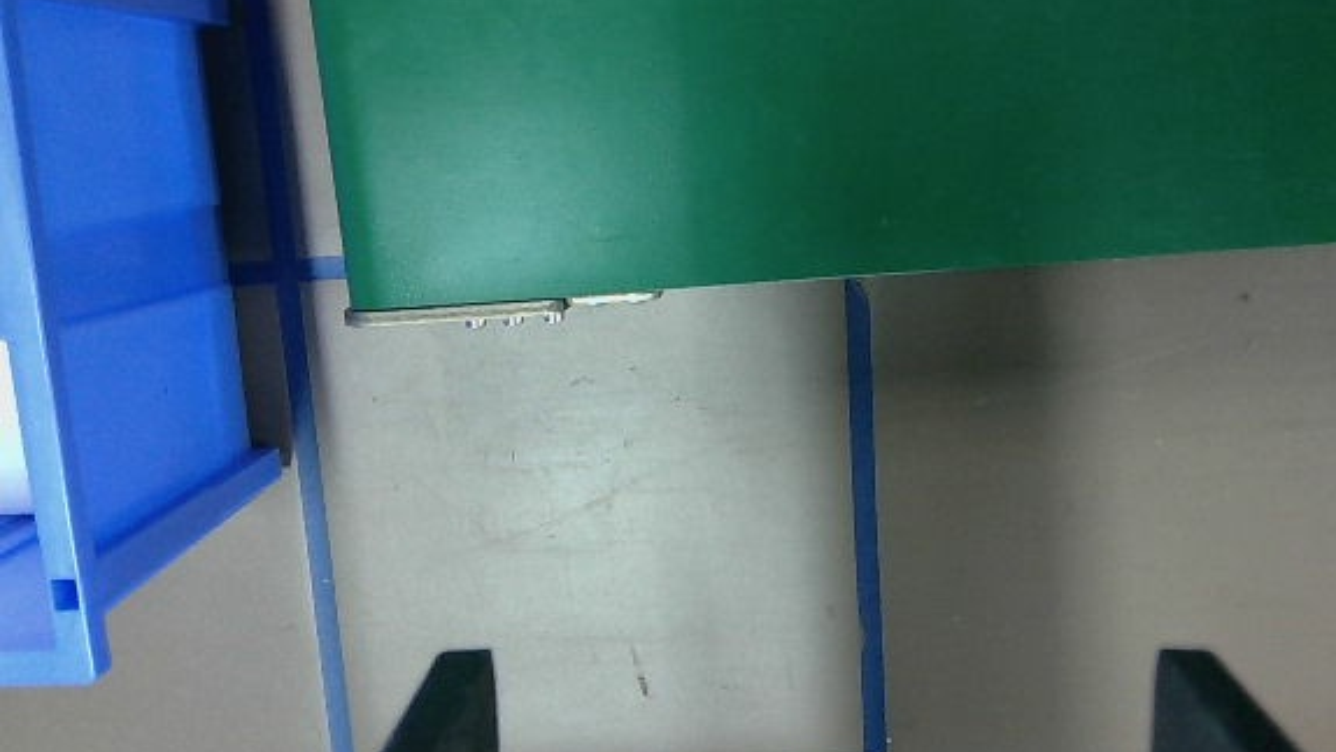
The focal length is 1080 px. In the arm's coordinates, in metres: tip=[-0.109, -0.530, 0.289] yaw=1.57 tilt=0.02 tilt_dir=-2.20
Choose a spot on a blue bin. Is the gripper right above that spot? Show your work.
Blue bin: pixel (126, 455)
Spot straight below the gripper: (798, 348)
Gap right in the picture ≈ -0.233 m
Gap up in the picture ≈ -0.018 m
Picture right, in the arm's axes = (cos(yaw), sin(yaw)) = (cos(1.57), sin(1.57)) = (0.001, 1.000)
Picture up, in the arm's axes = (-sin(yaw), cos(yaw)) = (-1.000, 0.001)
Move = gap right * picture right + gap up * picture up = -0.233 * (0.001, 1.000) + (-0.018) * (-1.000, 0.001) = (0.018, -0.233) m
Goal = tip + move = (-0.109, -0.530) + (0.018, -0.233) = (-0.091, -0.763) m
Distance to move = sqrt(0.018^2 + (-0.233)^2) = 0.234 m
Lined up (within 0.02 m)? 0.234 >= 0.02, so no
